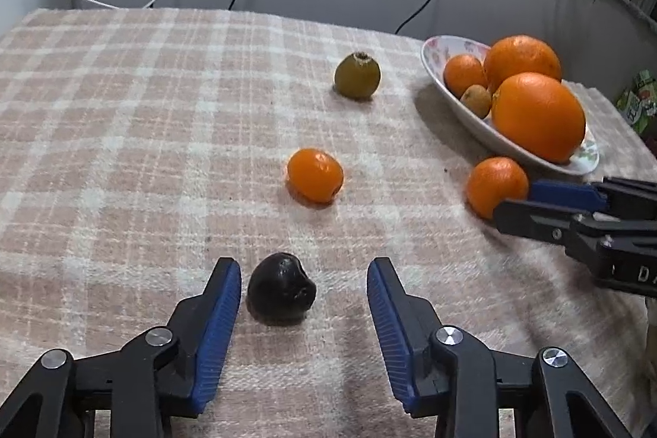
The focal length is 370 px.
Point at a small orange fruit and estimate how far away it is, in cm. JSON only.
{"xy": [497, 178], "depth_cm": 18.0}
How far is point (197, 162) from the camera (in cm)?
18.1
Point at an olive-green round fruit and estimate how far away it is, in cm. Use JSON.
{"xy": [359, 72], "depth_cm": 24.1}
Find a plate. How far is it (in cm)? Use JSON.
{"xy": [438, 50], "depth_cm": 28.9}
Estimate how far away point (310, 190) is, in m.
0.173
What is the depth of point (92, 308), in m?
0.115
